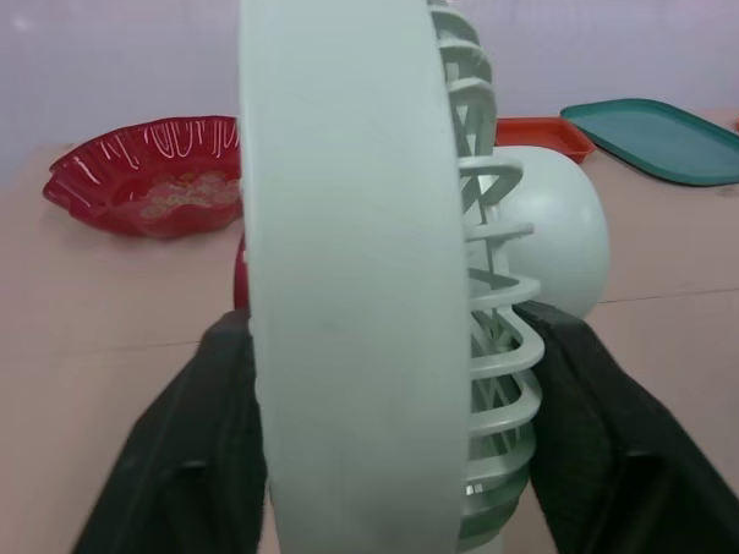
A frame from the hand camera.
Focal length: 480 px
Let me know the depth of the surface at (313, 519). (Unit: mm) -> Its depth is about 60mm.
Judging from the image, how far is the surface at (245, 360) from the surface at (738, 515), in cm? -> Straight line: 6.3cm.
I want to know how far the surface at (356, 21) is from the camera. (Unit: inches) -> Looks like 2.5in.
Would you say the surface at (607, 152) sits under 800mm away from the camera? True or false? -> True.
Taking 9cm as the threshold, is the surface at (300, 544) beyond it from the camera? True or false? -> False.
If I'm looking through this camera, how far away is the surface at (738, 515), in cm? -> It's 5.3cm away.
